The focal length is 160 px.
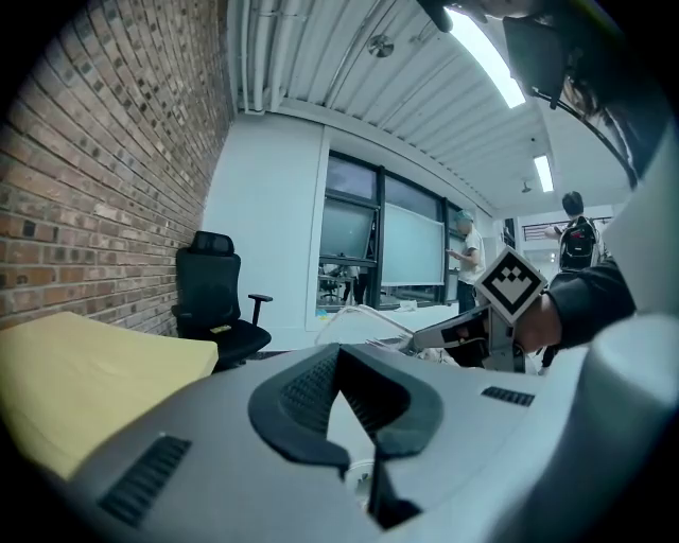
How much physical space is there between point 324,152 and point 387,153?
40.12 inches

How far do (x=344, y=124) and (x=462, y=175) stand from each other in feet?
8.382

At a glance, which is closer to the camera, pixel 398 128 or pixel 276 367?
pixel 276 367

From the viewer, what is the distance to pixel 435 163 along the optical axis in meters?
2.285

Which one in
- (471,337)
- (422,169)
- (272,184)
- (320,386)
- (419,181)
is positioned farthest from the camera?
(419,181)

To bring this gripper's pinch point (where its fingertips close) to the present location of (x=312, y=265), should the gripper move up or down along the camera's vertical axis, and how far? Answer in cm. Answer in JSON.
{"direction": "up", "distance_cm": 8.1}

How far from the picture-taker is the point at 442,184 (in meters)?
2.516

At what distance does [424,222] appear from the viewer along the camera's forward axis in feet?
8.913

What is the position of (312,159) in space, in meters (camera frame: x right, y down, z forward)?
(-0.281, -1.218, 1.573)

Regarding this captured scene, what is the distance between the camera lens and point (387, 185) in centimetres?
237.8

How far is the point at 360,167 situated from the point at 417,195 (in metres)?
1.260

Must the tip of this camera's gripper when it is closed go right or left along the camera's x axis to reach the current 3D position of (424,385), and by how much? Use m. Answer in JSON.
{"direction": "right", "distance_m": 0.030}

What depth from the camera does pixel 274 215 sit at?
4.708 ft

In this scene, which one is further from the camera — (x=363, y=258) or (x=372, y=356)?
(x=363, y=258)

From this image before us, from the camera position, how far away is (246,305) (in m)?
1.336

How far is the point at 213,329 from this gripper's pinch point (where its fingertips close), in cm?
129.5

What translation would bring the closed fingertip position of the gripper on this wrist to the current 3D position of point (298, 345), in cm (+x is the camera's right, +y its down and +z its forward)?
(-40.7, 73.4, 140.9)

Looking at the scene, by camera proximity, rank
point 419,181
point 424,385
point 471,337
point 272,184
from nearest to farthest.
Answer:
1. point 424,385
2. point 471,337
3. point 272,184
4. point 419,181

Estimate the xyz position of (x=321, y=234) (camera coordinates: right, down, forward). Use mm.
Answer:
(-202, -434, 2029)

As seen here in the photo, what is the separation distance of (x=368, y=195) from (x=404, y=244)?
3.205 feet

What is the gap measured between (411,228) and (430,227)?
22.43 inches

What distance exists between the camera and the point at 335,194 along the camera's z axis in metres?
1.958

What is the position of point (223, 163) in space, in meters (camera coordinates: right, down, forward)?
(-1.138, -1.045, 1.221)

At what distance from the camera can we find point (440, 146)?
1.898 m

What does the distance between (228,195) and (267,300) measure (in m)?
1.077

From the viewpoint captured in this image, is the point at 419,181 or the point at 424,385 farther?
the point at 419,181

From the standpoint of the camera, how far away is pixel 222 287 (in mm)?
1106
